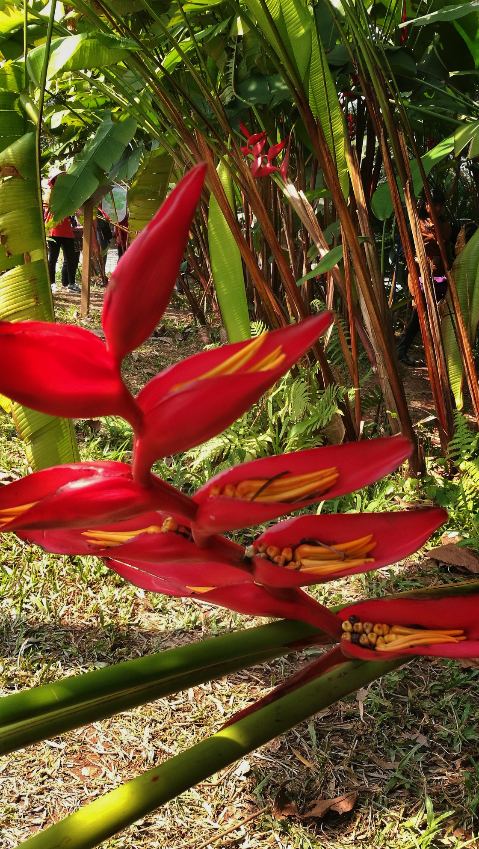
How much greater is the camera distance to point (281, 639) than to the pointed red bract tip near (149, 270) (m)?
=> 0.147m
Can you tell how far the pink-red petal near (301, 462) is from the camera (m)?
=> 0.406m
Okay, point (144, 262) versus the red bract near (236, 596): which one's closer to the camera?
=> Point (144, 262)
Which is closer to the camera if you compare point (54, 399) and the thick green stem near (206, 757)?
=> Point (54, 399)
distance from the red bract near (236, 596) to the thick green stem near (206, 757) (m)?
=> 0.089m
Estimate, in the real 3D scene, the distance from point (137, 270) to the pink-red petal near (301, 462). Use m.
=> 0.133m
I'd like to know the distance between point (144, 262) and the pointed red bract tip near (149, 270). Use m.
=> 0.003m
